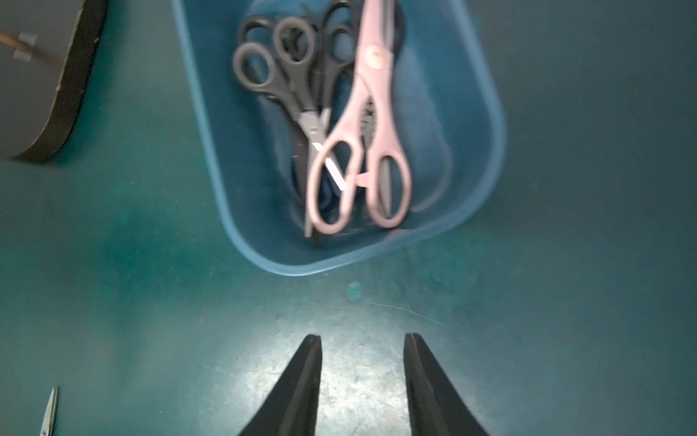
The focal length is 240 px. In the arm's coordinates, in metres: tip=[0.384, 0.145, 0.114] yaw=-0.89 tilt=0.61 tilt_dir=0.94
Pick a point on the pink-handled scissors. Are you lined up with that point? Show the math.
Pink-handled scissors: pixel (371, 73)
Where the gripper would land if lowered vertically: (378, 301)
Offset right in the picture ≈ -0.001 m
Offset up in the picture ≈ 0.156 m
Picture right, in the arm's axes = (cos(yaw), sin(yaw)) = (cos(-0.89), sin(-0.89)) = (0.629, -0.777)
Picture up, in the arm's axes = (-sin(yaw), cos(yaw)) = (0.777, 0.629)
Move = offset right × picture right + offset up × picture up = -0.001 × (0.629, -0.777) + 0.156 × (0.777, 0.629) = (0.121, 0.099) m
Target = tip + move = (0.384, 0.145) + (0.121, 0.099) = (0.505, 0.244) m
Distance to move = √(0.121² + 0.099²) = 0.156 m
Lined up (within 0.02 m)? 0.156 ≥ 0.02, so no
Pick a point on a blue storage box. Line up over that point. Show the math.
Blue storage box: pixel (448, 114)
Where the gripper would land if lowered vertically: (378, 301)
Offset right in the picture ≈ 0.055 m
Offset up in the picture ≈ 0.133 m
Picture right, in the arm's axes = (cos(yaw), sin(yaw)) = (cos(-0.89), sin(-0.89)) = (0.629, -0.777)
Picture up, in the arm's axes = (-sin(yaw), cos(yaw)) = (0.777, 0.629)
Move = offset right × picture right + offset up × picture up = 0.055 × (0.629, -0.777) + 0.133 × (0.777, 0.629) = (0.138, 0.041) m
Target = tip + move = (0.384, 0.145) + (0.138, 0.041) = (0.522, 0.186) m
Distance to move = √(0.138² + 0.041²) = 0.144 m
Lined up before moving (within 0.02 m)? 0.144 ≥ 0.02, so no
